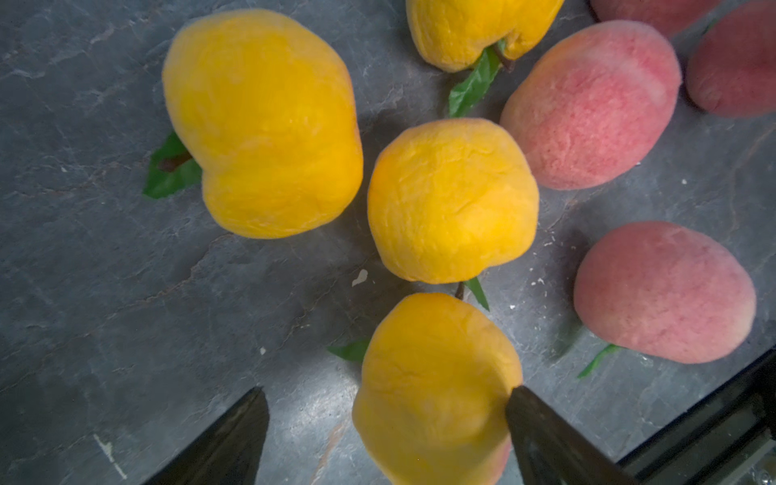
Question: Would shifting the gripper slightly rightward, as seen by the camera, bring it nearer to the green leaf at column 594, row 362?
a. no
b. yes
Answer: b

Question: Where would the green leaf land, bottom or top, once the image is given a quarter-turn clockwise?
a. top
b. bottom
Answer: b

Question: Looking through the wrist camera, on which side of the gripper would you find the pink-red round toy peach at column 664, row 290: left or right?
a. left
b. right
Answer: b

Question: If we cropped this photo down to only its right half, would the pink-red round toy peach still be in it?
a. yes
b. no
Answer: a

